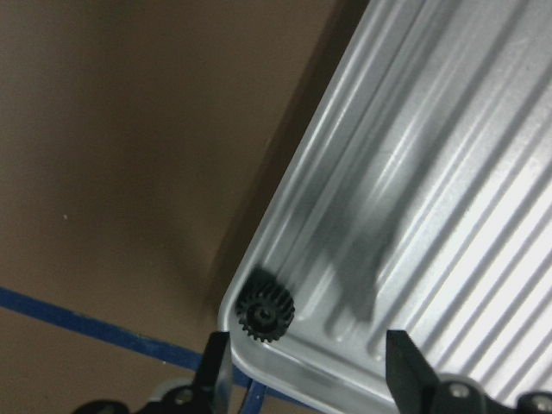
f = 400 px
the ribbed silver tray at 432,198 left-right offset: 1.8 inches to the right
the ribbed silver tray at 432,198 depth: 6.0 inches
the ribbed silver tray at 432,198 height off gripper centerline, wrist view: 2.4 inches up
